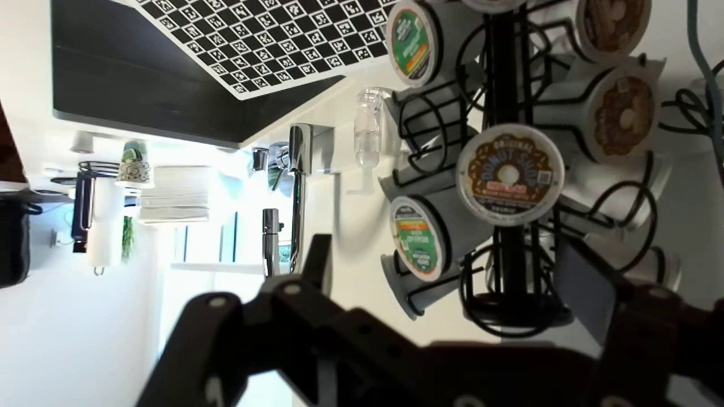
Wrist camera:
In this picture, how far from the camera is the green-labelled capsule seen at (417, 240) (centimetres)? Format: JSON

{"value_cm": 23.8}

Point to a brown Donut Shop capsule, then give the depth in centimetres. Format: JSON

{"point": [511, 174], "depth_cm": 20.3}

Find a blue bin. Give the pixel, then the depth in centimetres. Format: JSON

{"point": null, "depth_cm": null}

